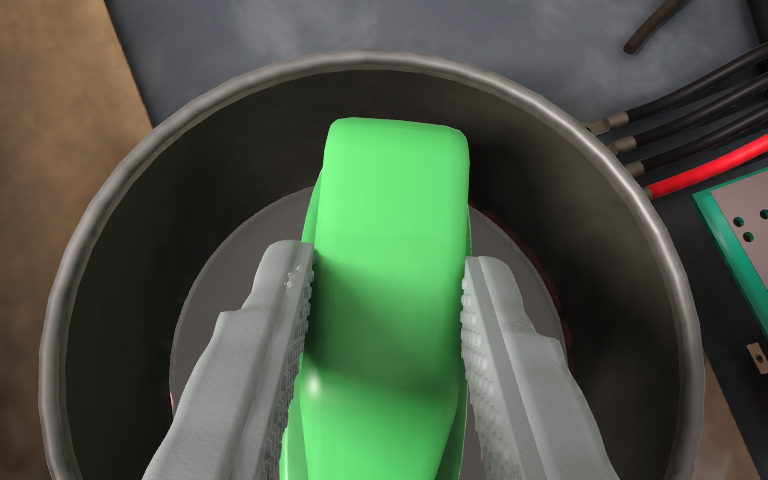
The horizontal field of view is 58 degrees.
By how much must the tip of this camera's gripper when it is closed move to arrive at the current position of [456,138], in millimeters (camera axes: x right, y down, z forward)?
(17, -35, 4)

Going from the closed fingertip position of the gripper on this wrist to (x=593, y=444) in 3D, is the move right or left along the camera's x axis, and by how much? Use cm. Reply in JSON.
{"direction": "right", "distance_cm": 3.0}

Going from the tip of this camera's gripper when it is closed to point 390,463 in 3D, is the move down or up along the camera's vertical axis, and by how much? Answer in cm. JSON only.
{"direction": "down", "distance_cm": 4.0}

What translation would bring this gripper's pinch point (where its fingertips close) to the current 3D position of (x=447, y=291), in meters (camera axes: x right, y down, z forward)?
(0.014, 0.002, -0.010)

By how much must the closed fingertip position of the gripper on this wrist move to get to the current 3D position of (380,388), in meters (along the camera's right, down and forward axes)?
(-0.001, 0.023, -0.017)

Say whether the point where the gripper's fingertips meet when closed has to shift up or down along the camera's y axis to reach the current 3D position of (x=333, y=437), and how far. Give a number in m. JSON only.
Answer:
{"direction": "down", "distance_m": 0.034}

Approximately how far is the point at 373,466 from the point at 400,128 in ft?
0.26

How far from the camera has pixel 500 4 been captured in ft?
0.94

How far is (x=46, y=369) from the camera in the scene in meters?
0.17

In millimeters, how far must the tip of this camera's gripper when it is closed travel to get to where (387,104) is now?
71

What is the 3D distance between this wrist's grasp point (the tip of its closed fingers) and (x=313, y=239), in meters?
0.03

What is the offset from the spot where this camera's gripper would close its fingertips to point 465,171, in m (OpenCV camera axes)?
(0.019, -0.026, 0.000)

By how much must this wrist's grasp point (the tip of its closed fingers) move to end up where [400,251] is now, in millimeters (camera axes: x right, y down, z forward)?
(3, -7, -8)

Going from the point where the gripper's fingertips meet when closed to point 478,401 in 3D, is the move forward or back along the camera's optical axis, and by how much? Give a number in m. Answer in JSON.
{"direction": "back", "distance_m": 0.039}

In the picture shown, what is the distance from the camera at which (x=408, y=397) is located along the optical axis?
0.15 m

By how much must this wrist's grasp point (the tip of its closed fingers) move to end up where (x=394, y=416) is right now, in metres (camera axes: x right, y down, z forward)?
(0.002, 0.029, -0.017)

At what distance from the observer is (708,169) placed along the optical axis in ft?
0.85

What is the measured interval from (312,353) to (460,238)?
4.4 cm

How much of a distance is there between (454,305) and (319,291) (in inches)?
1.22

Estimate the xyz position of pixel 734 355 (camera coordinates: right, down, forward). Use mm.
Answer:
(125, 41, 247)
